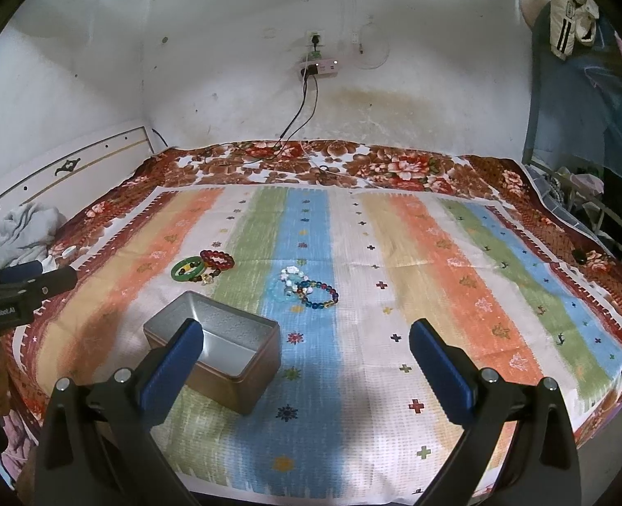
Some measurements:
Tell me the distance from the camera to the metal tin @ column 226, row 347.
Answer: approximately 29.7 cm
Tell me the distance from the camera to point column 93, row 289.
Answer: approximately 36.9 cm
Tell me the distance from the camera to point column 198, row 306.
Answer: approximately 30.7 cm
Tell me the distance from the camera to point column 201, row 315.
Answer: approximately 31.2 cm
Tell me the distance from the camera to point column 371, row 167.
Answer: approximately 97.9 cm
Tell me the distance from the camera to point column 121, row 256.
Answer: approximately 48.0 cm
Does point column 268, row 459 appear closer to the camera than point column 150, row 89 in this picture? True or false?
Answer: true
